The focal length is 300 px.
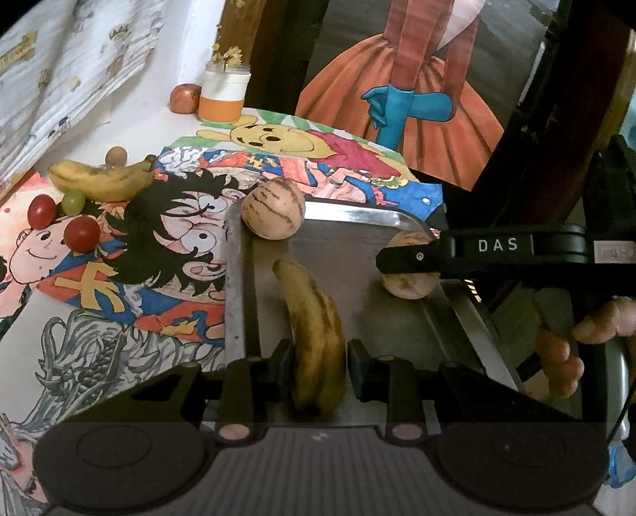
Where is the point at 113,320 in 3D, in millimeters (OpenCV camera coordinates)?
(-126, 28, 146)

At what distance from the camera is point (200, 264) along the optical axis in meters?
0.204

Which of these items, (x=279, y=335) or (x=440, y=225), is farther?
(x=440, y=225)

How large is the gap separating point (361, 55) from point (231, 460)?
80.9cm

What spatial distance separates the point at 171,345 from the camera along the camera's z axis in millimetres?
151

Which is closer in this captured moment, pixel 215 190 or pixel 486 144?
pixel 215 190

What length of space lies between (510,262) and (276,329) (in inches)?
5.55

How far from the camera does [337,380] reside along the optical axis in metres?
0.131

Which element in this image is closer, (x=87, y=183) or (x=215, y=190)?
(x=87, y=183)

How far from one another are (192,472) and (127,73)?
451 millimetres

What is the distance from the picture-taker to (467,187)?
831mm

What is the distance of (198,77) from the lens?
1.492ft

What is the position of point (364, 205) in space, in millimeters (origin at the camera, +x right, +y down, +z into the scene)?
(46, -73, 303)

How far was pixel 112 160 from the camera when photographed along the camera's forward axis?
256 millimetres

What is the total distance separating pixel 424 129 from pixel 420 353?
0.728 metres

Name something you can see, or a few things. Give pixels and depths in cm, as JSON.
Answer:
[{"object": "metal tray", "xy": [239, 278], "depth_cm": 19.0}, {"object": "orange-and-white jar", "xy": [223, 95], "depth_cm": 39.5}, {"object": "small brown fruit", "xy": [116, 155], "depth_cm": 25.6}, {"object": "spotted banana", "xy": [314, 330], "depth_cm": 13.8}, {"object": "green grape", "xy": [74, 201], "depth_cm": 19.0}]

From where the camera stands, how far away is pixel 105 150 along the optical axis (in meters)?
0.287

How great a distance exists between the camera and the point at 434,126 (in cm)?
70.7
